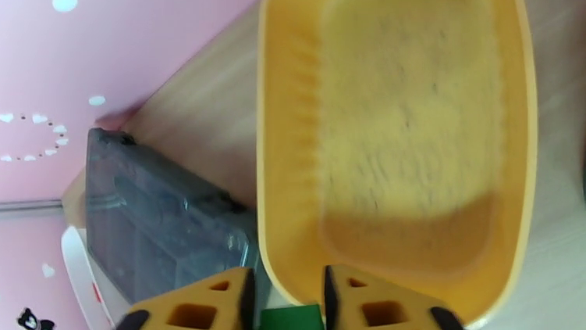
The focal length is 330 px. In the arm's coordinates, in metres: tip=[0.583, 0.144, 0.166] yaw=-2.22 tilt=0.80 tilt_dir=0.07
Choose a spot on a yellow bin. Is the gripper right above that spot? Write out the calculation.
Yellow bin: pixel (399, 129)
Spot straight below the gripper: (407, 202)
Offset right in the image ≈ -0.006 m
Offset up in the image ≈ 0.051 m
Image right, in the arm's axes = (cos(yaw), sin(yaw)) = (cos(-2.22), sin(-2.22)) = (-0.605, -0.797)
Image up, in the arm's axes = (-sin(yaw), cos(yaw)) = (0.797, -0.605)
Move = offset right × image right + offset up × image up = -0.006 × (-0.605, -0.797) + 0.051 × (0.797, -0.605) = (0.044, -0.026) m
Goal = tip + move = (0.583, 0.144) + (0.044, -0.026) = (0.627, 0.118) m
Distance to move = √(0.044² + (-0.026)²) = 0.051 m
Lined up (within 0.02 m)? 0.051 ≥ 0.02, so no
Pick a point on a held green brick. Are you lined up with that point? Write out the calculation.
Held green brick: pixel (289, 328)
Spot straight below the gripper: (407, 202)
Offset right in the image ≈ 0.008 m (measured in the arm's xy plane; from this camera angle, the point appears left of the landing spot)
Offset up in the image ≈ -0.009 m
Image right, in the arm's axes = (cos(yaw), sin(yaw)) = (cos(-2.22), sin(-2.22)) = (-0.605, -0.797)
Image up, in the arm's axes = (-sin(yaw), cos(yaw)) = (0.797, -0.605)
Move = offset right × image right + offset up × image up = 0.008 × (-0.605, -0.797) + (-0.009) × (0.797, -0.605) = (-0.012, -0.001) m
Goal = tip + move = (0.583, 0.144) + (-0.012, -0.001) = (0.571, 0.143) m
Distance to move = √((-0.012)² + (-0.001)²) = 0.012 m
Lined up (within 0.02 m)? 0.012 < 0.02, so yes
